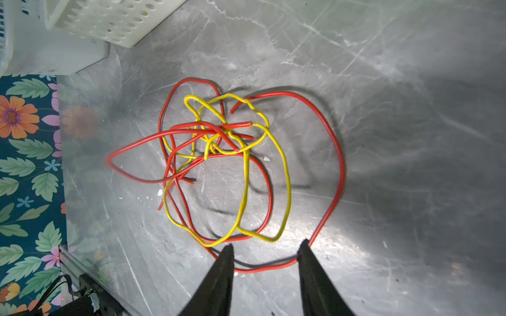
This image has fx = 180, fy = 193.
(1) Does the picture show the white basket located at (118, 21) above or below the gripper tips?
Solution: above
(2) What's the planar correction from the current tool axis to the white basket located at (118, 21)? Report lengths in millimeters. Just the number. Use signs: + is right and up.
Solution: [-177, 127]
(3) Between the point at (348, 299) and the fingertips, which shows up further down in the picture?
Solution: the point at (348, 299)
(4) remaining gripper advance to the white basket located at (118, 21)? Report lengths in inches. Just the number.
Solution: 7.7
